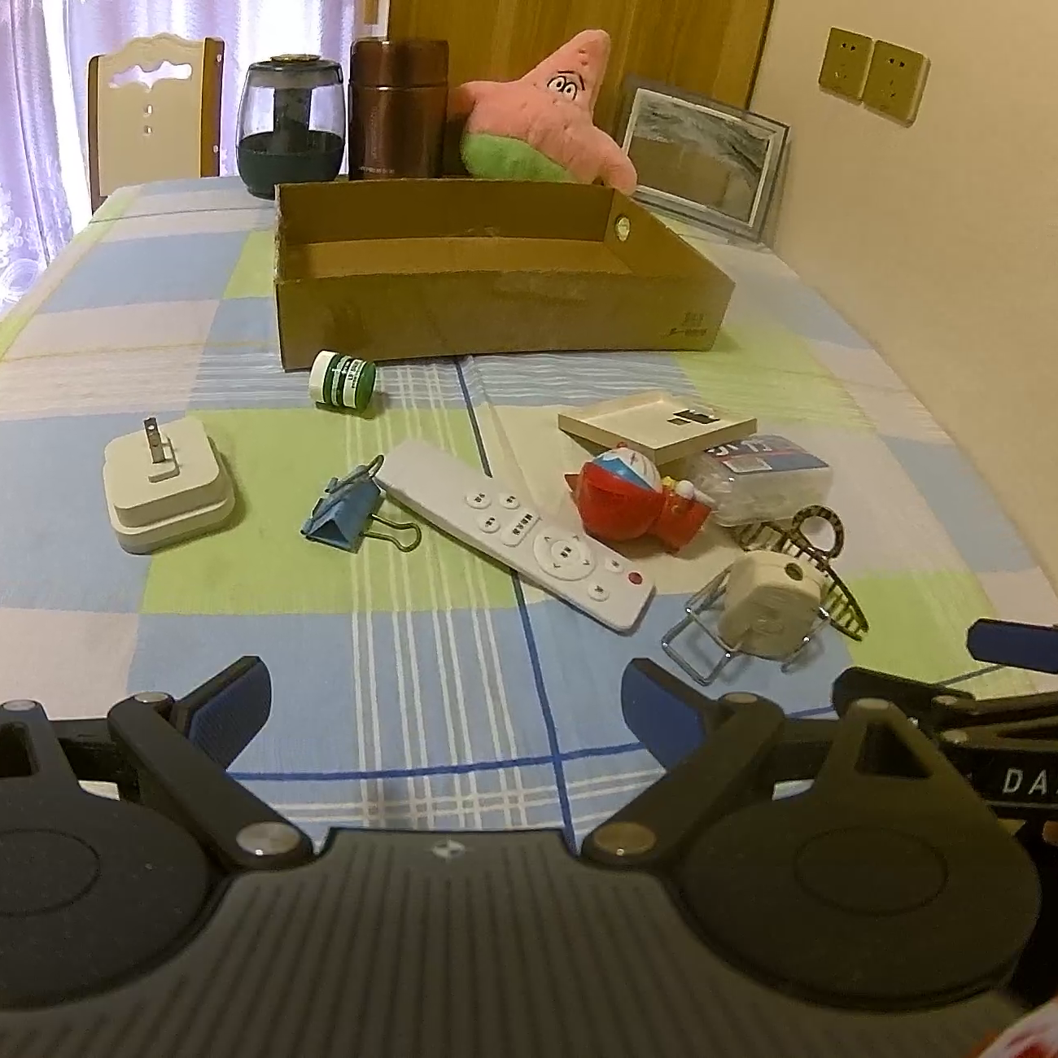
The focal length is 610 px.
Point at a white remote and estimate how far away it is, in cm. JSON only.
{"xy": [456, 497], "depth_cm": 29.3}
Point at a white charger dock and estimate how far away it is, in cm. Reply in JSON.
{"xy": [168, 487], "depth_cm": 26.4}
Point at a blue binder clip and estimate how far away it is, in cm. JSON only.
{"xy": [339, 519], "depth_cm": 27.8}
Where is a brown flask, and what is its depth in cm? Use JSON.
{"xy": [398, 79], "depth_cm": 51.3}
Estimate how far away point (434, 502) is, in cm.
29.0
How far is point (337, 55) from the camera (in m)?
1.158
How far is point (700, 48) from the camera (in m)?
0.570
